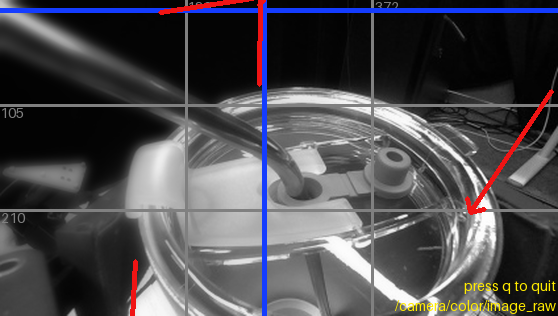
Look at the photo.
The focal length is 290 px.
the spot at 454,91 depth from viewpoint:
2.0 metres
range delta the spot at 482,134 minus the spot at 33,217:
1.4 metres
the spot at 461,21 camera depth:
1.5 metres
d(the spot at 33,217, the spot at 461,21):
1.9 metres
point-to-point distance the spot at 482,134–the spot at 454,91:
0.4 metres
